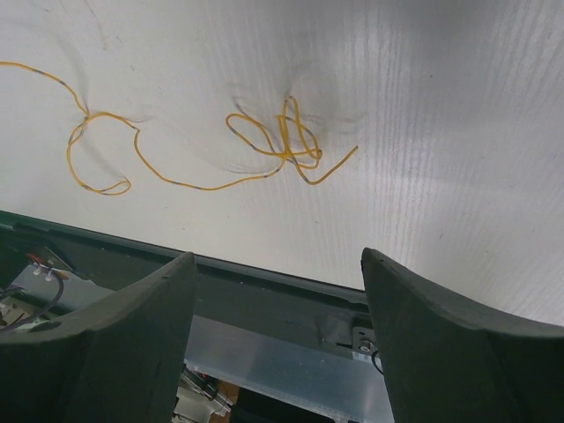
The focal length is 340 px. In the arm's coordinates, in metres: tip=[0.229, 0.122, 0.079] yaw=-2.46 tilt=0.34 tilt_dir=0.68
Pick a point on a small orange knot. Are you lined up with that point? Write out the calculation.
Small orange knot: at (286, 145)
Going straight down, the gripper lands at: (322, 156)
Error right in the image ≈ -0.022 m
Error up in the image ≈ 0.002 m
Image right, in the arm's axes = (cos(yaw), sin(yaw)) = (cos(-2.46), sin(-2.46)) = (-0.777, -0.630)
Image up, in the arm's axes = (-sin(yaw), cos(yaw)) = (0.630, -0.777)
Move = error right × image right + error up × image up = -0.022 × (-0.777, -0.630) + 0.002 × (0.630, -0.777) = (0.018, 0.012) m
Target = tip + move = (0.229, 0.122) + (0.018, 0.012) = (0.247, 0.134) m
Length of the move = √(0.018² + 0.012²) = 0.022 m
Lined up (within 0.02 m)? 0.022 ≥ 0.02, so no
